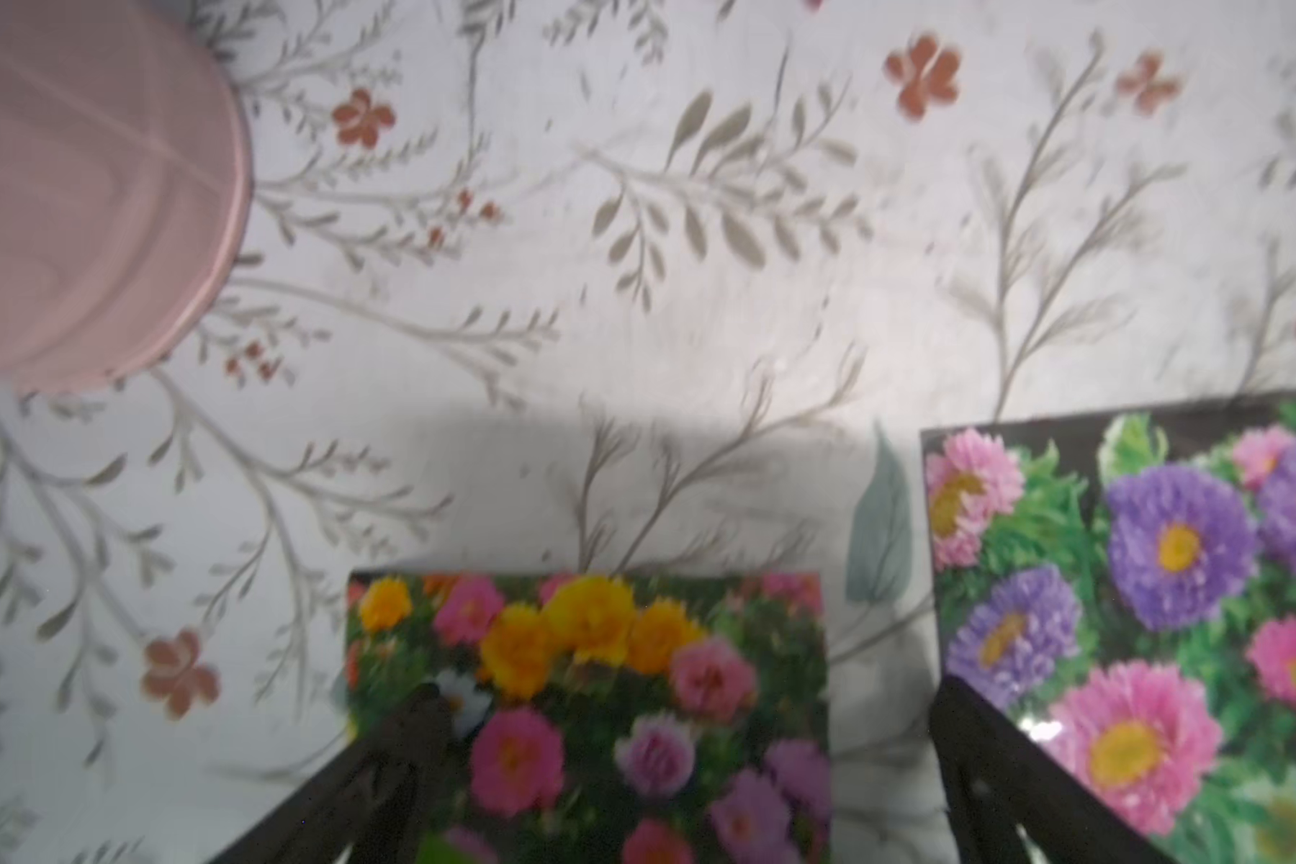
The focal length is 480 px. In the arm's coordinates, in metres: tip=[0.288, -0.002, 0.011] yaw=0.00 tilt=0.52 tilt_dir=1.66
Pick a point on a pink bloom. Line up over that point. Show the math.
Pink bloom: at (1138, 739)
Spot straight below the gripper: (681, 693)
Error right in the picture ≈ 0.090 m
Error up in the picture ≈ -0.007 m
Picture right, in the arm's axes = (cos(yaw), sin(yaw)) = (cos(0.00), sin(0.00)) = (1.000, 0.000)
Picture up, in the arm's axes = (-sin(yaw), cos(yaw)) = (0.000, 1.000)
Move = error right × picture right + error up × picture up = 0.090 × (1.000, 0.000) + (-0.007) × (0.000, 1.000) = (0.090, -0.007) m
New position = tip + move = (0.288, -0.002) + (0.090, -0.007) = (0.378, -0.009) m
Distance to move = √(0.090² + (-0.007)²) = 0.090 m
Lined up before moving (within 0.02 m)? 0.090 ≥ 0.02, so no
